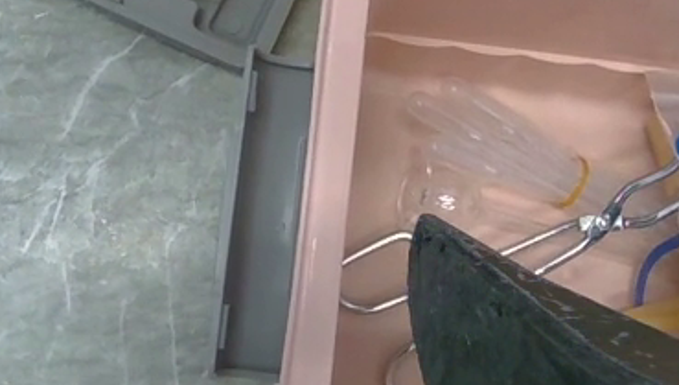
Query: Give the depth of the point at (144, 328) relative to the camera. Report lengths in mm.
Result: 360 mm
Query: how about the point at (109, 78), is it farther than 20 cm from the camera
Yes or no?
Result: yes
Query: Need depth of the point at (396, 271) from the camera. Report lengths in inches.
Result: 15.1 in
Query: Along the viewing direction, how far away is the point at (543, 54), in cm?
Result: 36.2 cm
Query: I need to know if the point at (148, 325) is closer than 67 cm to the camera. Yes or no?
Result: yes
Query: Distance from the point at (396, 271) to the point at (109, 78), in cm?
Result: 16.3 cm
